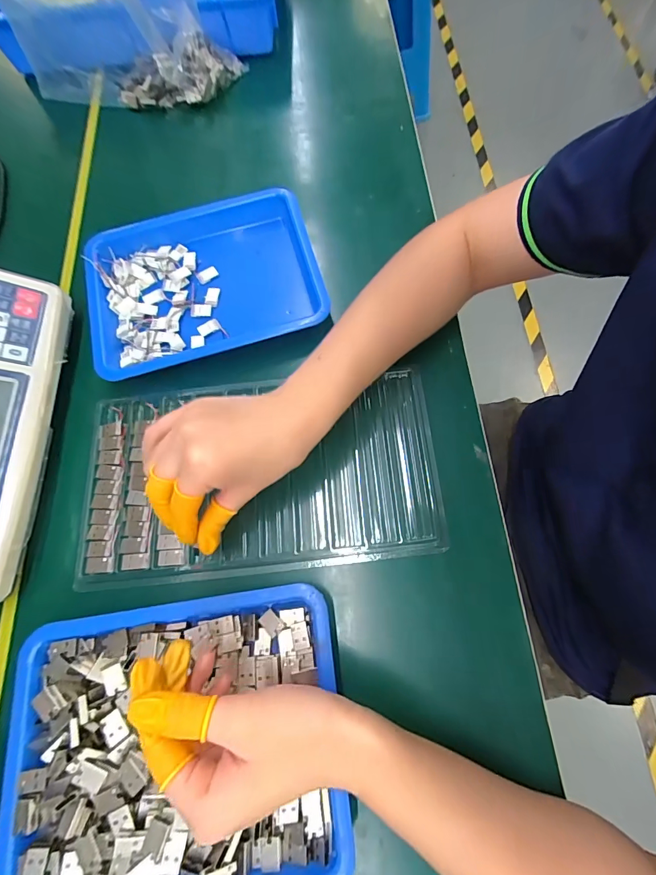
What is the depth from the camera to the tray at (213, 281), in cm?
37.6
